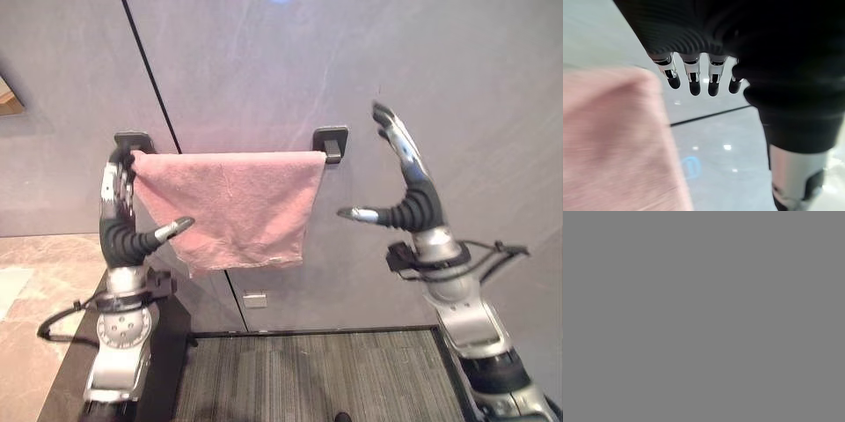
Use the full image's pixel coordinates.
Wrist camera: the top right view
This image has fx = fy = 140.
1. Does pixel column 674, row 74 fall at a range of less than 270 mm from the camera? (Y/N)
Y.
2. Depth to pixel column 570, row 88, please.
Roughly 185 mm.
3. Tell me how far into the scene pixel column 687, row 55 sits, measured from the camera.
Roughly 100 mm.
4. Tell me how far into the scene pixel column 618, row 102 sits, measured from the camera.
Roughly 213 mm.
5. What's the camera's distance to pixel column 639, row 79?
Roughly 237 mm.
